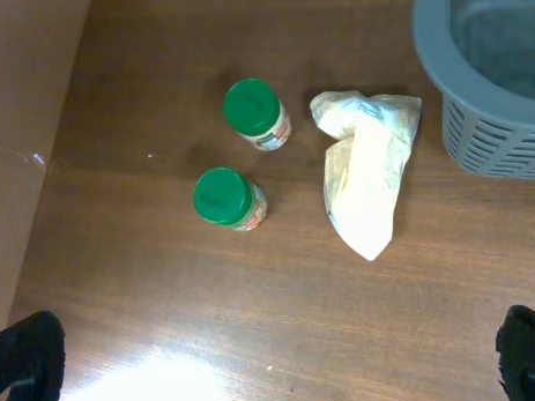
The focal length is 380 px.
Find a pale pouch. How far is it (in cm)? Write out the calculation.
Pixel: (371, 124)
Endpoints: (352, 248), (366, 98)
Size in pixels = √((366 - 352)² + (248 - 98)²) = 151 px
Actual size ≈ 17.8 cm
Depth = focal length × actual size / size in pixels = 380 × 17.8 / 151 = 44.8 cm
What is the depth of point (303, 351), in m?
0.456
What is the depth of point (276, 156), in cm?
51.6
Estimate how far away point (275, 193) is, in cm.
50.6
